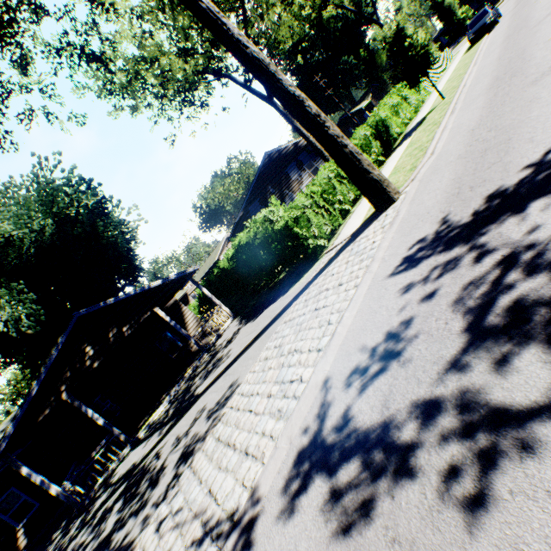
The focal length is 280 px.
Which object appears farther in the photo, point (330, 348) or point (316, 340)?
point (316, 340)

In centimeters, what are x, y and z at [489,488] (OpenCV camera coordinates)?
(156, 155, 201)

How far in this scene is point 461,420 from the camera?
8.16 ft

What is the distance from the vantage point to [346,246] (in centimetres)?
905

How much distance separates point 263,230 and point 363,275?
18.8ft

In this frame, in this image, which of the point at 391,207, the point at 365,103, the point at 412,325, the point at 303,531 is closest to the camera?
the point at 303,531

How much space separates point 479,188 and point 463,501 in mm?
5228

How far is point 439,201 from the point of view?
6.17 m

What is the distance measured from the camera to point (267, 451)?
4352 mm

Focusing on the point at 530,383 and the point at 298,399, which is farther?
the point at 298,399

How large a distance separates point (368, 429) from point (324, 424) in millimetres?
782

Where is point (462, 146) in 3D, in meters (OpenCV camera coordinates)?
(5.16, -3.55, 7.60)

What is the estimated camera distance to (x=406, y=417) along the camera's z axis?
115 inches

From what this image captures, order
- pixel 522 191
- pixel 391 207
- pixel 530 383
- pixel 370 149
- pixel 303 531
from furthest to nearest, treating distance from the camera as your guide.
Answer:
pixel 370 149 > pixel 391 207 > pixel 522 191 > pixel 303 531 > pixel 530 383

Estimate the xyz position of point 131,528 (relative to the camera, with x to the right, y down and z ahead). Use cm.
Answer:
(-327, 573, 625)

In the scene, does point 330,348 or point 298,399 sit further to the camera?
point 330,348

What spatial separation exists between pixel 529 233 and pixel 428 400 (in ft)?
8.24

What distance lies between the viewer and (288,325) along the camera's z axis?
7.92 metres

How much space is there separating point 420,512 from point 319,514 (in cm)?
113

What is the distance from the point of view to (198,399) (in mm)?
9625

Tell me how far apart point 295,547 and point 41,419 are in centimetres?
1298

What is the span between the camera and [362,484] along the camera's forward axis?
2.77 m

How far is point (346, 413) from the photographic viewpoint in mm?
3643
